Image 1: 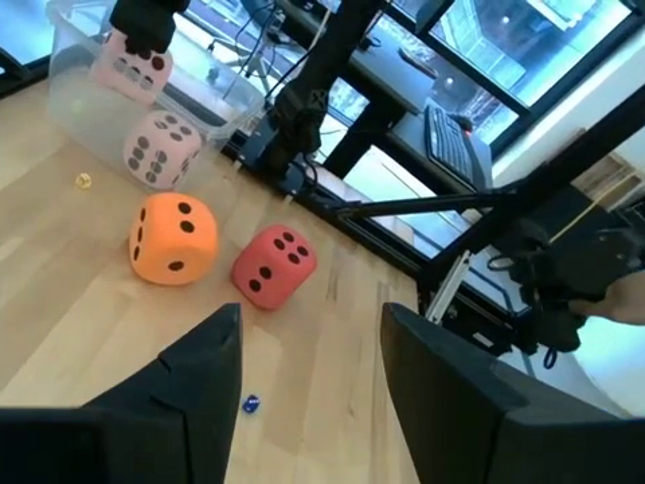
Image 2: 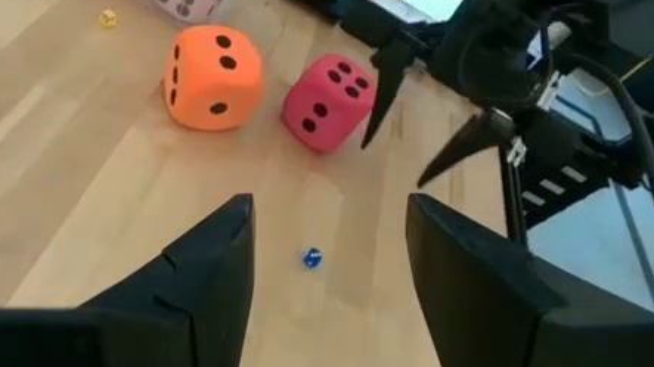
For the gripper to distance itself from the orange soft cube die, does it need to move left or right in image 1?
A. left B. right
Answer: B. right
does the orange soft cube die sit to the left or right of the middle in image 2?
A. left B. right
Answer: A. left
